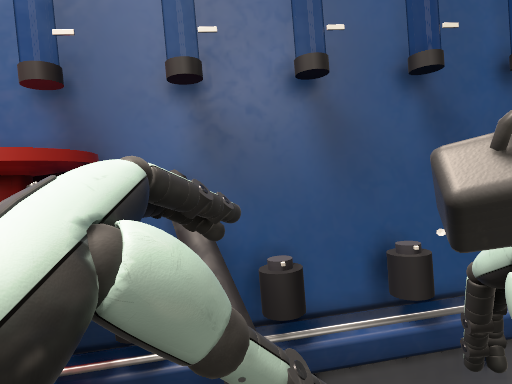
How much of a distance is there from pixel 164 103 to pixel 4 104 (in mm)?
240

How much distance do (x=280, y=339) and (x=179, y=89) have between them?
439 mm

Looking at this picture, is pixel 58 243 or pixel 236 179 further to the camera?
pixel 236 179

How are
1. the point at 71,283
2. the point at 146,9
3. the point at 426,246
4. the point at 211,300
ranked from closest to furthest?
the point at 71,283 < the point at 211,300 < the point at 146,9 < the point at 426,246

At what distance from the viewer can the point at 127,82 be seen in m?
0.546

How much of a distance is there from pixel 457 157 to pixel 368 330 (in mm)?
550

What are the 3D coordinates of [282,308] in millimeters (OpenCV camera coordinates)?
(39, 173, 501)

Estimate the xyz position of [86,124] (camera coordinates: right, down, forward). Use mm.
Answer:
(-270, -108, 538)

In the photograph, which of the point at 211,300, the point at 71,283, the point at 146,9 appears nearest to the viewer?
the point at 71,283

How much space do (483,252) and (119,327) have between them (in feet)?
0.603

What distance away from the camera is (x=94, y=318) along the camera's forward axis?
0.074 meters

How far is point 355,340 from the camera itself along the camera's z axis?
53.5 cm

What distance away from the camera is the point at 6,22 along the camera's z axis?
51.8cm

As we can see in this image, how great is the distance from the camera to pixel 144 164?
0.120 metres

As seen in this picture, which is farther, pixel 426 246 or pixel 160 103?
pixel 426 246

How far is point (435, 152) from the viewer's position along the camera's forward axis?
0.264ft

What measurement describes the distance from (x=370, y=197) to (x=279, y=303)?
258 millimetres

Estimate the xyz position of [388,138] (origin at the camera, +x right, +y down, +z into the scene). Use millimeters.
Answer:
(241, -97, 615)

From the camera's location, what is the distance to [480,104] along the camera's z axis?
642 mm

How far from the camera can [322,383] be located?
0.110 meters

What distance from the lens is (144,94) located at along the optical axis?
0.550 metres

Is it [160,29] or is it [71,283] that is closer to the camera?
[71,283]

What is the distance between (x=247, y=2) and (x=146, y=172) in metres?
0.553
